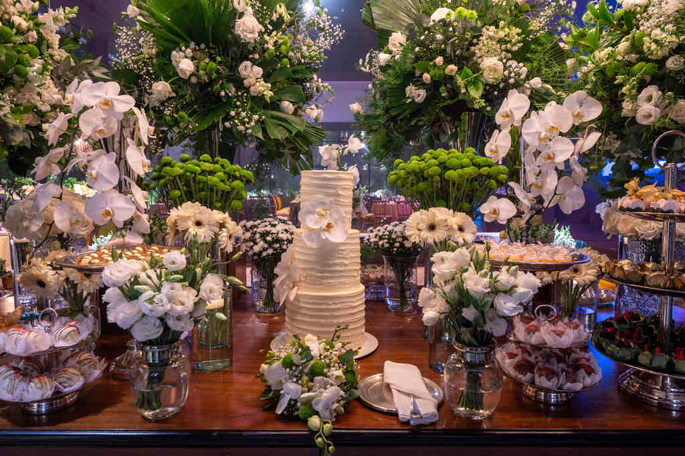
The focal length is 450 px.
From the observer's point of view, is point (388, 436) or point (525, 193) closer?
point (388, 436)

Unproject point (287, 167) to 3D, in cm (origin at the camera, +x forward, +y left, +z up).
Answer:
(214, 26, 29)

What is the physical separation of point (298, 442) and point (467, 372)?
0.38 meters

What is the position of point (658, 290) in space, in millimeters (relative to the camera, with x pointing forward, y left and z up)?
(1028, -725, -143)

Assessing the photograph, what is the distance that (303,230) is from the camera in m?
1.30

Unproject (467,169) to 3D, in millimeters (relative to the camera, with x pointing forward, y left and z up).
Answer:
(1309, -364, 170)

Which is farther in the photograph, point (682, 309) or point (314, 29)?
point (314, 29)

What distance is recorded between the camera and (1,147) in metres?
1.24

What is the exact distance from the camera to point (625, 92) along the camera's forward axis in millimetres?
1341

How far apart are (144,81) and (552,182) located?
63.9 inches

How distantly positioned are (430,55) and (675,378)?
1.31 metres

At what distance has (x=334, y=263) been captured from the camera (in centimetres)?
131

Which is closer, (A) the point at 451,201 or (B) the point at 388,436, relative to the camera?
(B) the point at 388,436

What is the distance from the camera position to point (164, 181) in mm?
1344

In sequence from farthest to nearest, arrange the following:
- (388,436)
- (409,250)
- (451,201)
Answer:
(409,250) → (451,201) → (388,436)

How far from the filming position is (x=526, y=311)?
4.51 feet

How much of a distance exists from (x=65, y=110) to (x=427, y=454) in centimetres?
148

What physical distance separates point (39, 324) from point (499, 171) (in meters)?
1.28

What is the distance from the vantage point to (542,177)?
131 centimetres

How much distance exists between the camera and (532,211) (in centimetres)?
140

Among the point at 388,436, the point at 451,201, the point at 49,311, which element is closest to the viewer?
the point at 388,436

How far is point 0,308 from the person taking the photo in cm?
176

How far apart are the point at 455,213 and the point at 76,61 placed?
4.86 ft
